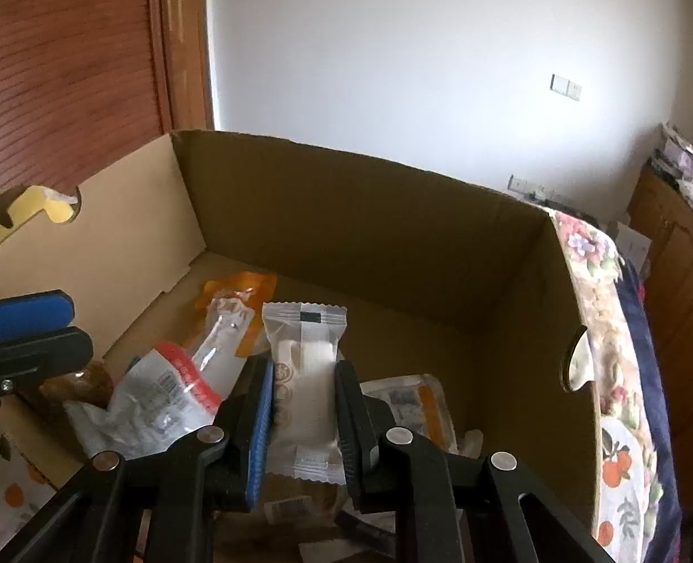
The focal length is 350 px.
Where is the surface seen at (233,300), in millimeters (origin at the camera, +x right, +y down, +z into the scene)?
(-84, 15, 248)

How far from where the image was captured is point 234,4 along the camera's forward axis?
1.40 m

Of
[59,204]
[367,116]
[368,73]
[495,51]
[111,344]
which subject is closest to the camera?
[111,344]

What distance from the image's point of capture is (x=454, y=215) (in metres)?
0.22

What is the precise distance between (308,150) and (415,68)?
5.287 feet

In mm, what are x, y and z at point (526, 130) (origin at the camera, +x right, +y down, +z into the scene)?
(946, -756, 1479)

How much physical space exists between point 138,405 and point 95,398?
3.6 cm

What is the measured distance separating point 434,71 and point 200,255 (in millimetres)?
1628

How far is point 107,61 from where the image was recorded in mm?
593

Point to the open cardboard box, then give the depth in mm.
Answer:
(368,224), 249 mm

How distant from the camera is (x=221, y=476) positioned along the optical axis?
6.6 cm

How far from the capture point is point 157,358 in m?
0.15

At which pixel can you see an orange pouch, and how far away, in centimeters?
(239, 291), 26.0 centimeters

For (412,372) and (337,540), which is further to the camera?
(412,372)

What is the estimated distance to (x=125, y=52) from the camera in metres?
0.64

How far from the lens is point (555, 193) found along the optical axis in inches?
63.95

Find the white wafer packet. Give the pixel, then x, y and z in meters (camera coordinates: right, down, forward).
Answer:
(306,358), at (-0.014, 0.027, 0.119)

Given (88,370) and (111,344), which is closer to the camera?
(88,370)

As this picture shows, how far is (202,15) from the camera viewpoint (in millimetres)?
1378

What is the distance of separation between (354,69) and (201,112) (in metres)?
0.92
